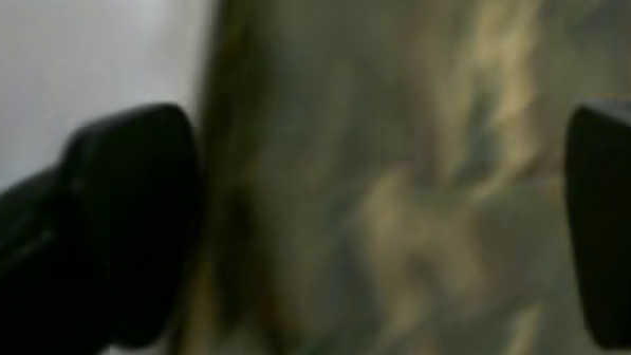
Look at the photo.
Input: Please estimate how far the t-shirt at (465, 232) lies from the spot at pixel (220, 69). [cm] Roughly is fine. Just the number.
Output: 8
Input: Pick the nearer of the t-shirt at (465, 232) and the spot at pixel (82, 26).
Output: spot at pixel (82, 26)
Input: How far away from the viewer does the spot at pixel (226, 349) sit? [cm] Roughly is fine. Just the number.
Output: 14
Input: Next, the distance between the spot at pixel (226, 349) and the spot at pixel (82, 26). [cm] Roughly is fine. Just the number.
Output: 8
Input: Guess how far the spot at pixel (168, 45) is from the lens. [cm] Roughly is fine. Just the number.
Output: 15
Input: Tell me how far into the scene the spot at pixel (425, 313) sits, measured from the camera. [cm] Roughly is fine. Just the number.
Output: 16
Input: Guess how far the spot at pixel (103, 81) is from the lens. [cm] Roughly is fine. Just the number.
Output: 14
